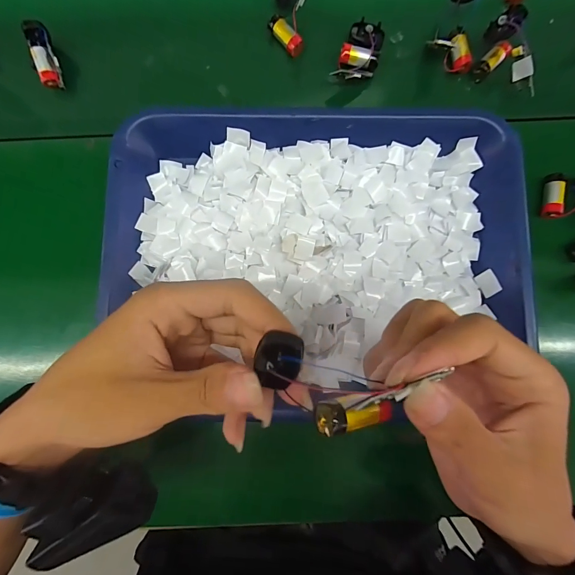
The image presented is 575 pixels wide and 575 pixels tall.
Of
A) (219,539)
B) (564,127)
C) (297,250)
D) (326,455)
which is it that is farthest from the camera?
(564,127)

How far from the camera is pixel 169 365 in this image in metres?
0.157

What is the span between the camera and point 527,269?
0.845 feet

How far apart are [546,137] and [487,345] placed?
84.1 cm

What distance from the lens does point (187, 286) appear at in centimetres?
15.5

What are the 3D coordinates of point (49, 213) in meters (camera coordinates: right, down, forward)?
(-0.507, -0.157, 0.705)

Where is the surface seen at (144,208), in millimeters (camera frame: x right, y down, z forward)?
(-123, -68, 283)

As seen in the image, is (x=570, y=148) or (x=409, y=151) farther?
(x=570, y=148)

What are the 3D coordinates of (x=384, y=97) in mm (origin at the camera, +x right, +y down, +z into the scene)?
(101, -196, 342)

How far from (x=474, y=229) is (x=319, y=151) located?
152 mm

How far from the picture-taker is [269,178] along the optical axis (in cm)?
28.8

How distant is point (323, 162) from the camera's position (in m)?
0.291

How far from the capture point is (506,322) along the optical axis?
26.4cm

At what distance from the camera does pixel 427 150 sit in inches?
11.47

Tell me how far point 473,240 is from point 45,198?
0.786 meters

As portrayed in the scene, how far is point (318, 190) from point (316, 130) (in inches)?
2.00

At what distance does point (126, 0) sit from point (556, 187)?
72.8 centimetres

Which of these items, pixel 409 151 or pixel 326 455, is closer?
pixel 409 151

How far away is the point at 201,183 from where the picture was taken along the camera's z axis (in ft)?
0.951

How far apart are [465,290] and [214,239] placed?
21.6 centimetres

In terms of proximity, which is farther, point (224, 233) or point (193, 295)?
point (224, 233)

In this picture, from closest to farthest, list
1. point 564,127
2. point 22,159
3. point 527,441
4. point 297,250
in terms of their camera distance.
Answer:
point 527,441
point 297,250
point 22,159
point 564,127

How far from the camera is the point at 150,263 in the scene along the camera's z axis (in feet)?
0.916
